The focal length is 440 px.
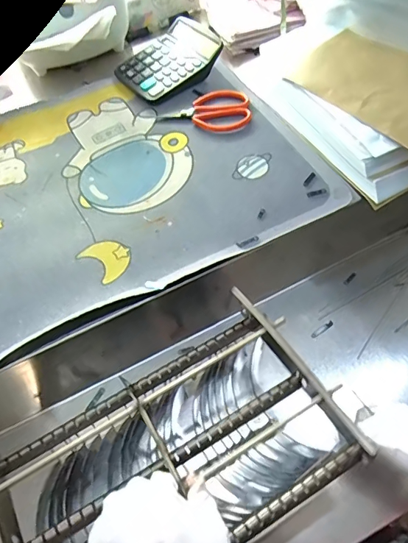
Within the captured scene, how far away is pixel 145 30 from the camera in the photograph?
74.5 centimetres

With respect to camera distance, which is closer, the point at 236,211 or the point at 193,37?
the point at 236,211

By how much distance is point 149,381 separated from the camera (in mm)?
475

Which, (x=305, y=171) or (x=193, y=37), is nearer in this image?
(x=305, y=171)

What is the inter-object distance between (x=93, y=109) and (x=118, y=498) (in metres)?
0.519

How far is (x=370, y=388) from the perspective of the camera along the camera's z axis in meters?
0.549

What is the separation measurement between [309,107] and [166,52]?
252 mm

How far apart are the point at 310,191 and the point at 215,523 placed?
36.9 centimetres

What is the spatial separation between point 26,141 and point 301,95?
0.383m

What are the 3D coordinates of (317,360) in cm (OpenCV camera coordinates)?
(15.0, 11.8, 57.6)

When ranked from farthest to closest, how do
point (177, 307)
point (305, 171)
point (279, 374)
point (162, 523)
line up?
point (177, 307)
point (305, 171)
point (279, 374)
point (162, 523)

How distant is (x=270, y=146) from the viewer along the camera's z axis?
56.6 centimetres

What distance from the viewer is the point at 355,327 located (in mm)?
592

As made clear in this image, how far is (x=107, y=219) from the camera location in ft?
1.736

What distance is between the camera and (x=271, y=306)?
60.7 cm

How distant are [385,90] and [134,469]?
53.6cm

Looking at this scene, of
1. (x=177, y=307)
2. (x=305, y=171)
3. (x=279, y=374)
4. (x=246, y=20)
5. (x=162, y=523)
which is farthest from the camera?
(x=246, y=20)

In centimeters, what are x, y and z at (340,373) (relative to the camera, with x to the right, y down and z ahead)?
(17.7, 13.2, 56.4)

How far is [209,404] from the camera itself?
0.496 m

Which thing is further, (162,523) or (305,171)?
(305,171)

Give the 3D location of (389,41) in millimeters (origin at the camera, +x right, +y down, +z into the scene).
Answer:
(261, -322, 610)

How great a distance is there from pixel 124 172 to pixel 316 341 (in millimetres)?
341

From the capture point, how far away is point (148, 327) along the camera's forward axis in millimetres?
624
